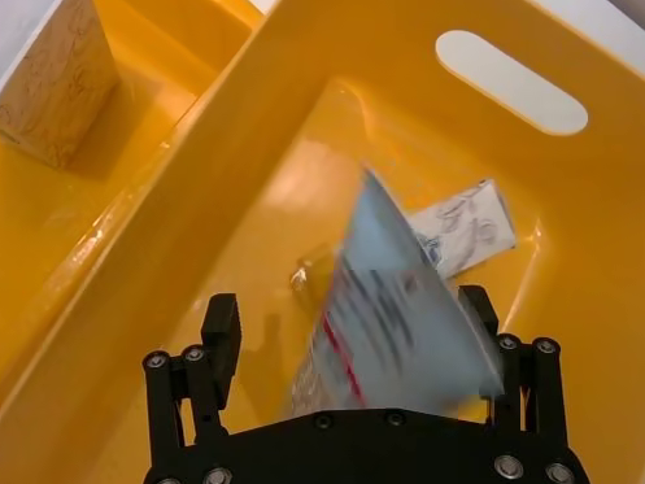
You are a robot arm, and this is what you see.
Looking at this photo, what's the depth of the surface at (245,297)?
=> 259mm
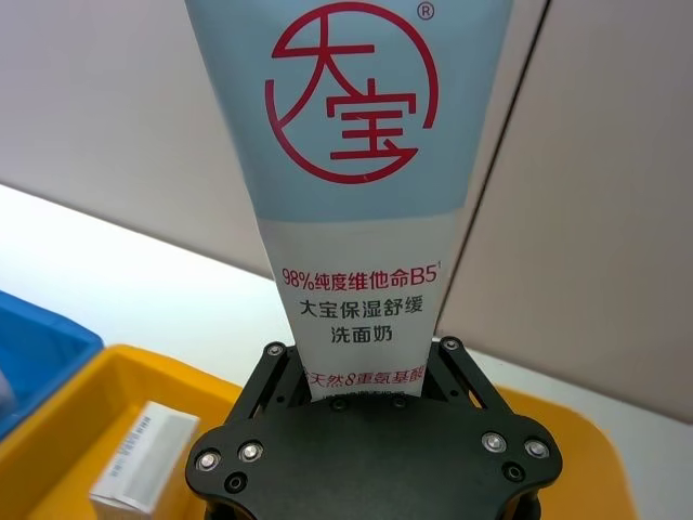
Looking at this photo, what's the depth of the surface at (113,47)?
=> 445mm
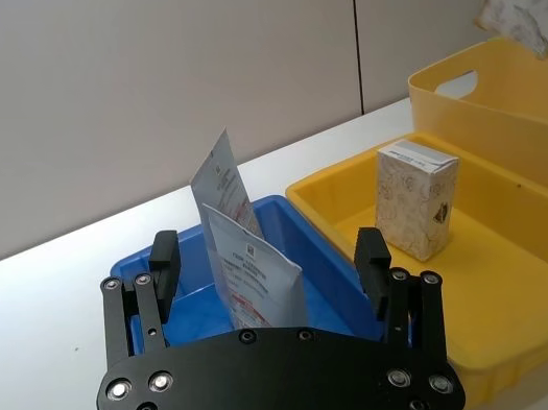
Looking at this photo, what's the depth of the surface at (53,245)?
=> 519mm
